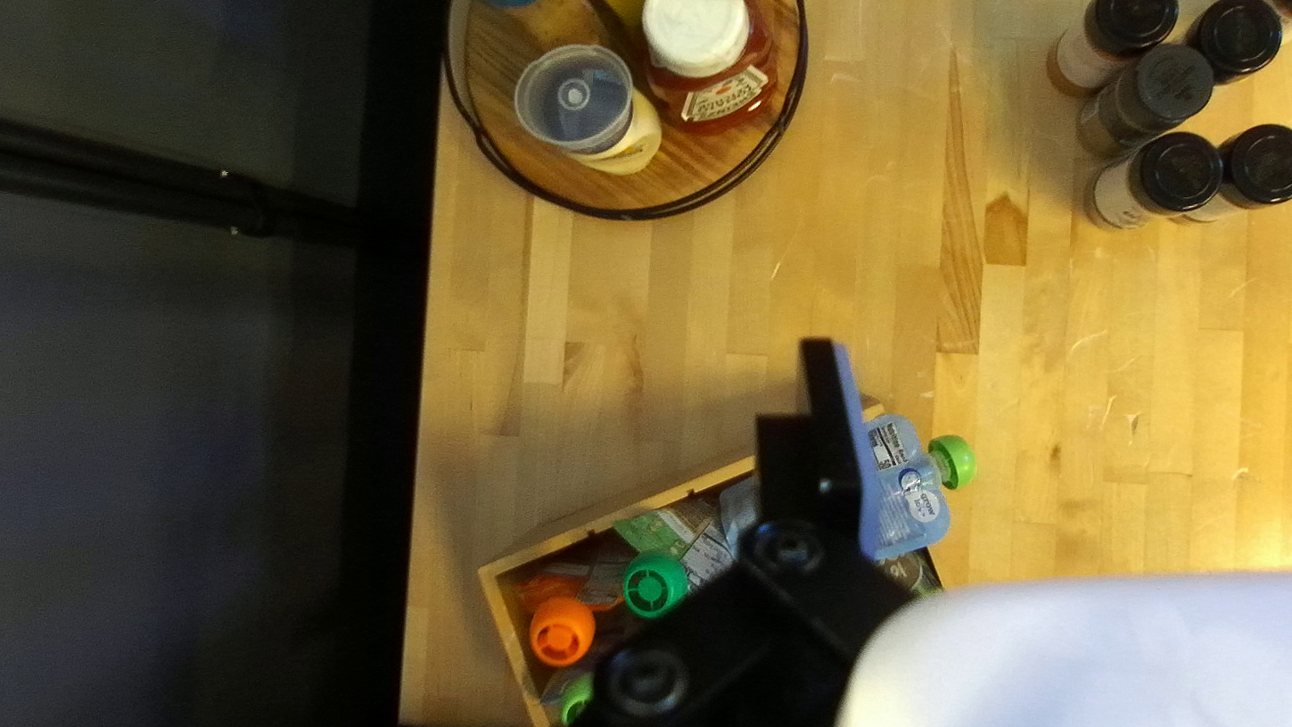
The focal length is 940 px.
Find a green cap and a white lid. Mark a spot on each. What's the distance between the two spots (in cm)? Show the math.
Green cap: at (655, 578), depth ≈ 47.8 cm
White lid: at (697, 9), depth ≈ 47.0 cm
Gap across the image ≈ 28.9 cm
Depth gap = 47.8 − 47.0 = 0.8 cm
Distance = √(gap across the image² + depth gap²) = √(28.9² + 0.8²) = 28.9 cm
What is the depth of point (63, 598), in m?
0.55
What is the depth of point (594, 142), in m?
0.49
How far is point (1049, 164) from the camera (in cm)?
62.7
